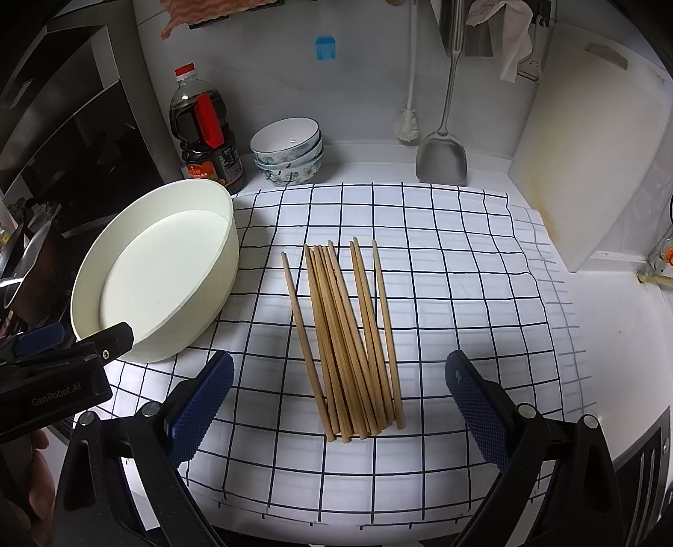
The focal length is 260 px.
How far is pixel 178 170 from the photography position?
18.63 inches

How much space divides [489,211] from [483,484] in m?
0.387

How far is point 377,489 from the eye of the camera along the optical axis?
0.584 feet

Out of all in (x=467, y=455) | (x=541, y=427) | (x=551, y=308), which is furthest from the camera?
(x=551, y=308)

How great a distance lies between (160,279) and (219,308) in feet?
0.379

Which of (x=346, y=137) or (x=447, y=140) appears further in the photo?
(x=346, y=137)

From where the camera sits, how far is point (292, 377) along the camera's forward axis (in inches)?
9.97

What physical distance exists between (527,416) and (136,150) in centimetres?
60.1

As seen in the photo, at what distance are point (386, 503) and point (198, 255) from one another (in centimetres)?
36.9

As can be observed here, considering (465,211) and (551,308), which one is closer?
(551,308)

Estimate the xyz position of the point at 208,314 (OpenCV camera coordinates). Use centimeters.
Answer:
(-14.2, 4.4, 26.5)

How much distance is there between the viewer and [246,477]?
0.185 meters

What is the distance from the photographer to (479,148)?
0.442 m

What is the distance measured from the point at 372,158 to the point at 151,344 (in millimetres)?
477

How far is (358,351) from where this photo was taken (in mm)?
264

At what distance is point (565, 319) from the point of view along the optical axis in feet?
0.864

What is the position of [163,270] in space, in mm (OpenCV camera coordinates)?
(-247, -7, 319)

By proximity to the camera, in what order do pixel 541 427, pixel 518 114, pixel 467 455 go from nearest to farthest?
pixel 541 427, pixel 467 455, pixel 518 114

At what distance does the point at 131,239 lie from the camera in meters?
0.360

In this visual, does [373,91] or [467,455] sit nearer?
[467,455]

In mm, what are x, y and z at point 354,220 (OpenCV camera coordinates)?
(26, -77, 380)

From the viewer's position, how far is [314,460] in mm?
200

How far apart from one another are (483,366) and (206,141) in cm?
50.7
